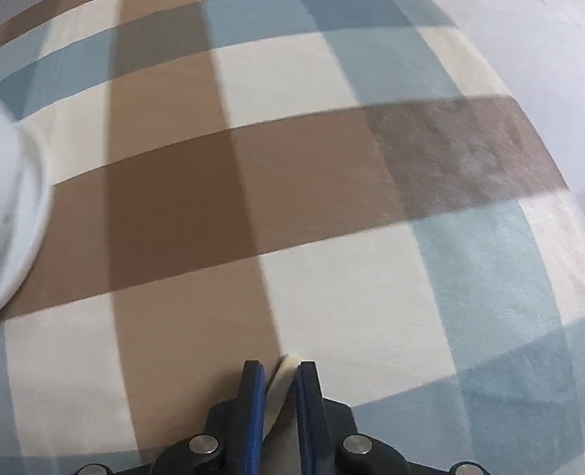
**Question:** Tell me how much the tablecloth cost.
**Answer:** I can't tell the tablecloth's price from a photo.

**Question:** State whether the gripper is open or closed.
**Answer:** Nearly closed, with a narrow gap around a thin pale object.

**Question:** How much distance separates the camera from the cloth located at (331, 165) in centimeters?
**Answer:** Approx. 15.7 cm

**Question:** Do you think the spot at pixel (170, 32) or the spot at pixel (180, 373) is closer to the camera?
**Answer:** The spot at pixel (180, 373)

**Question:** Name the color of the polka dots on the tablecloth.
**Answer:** It has checks, not polka dots.

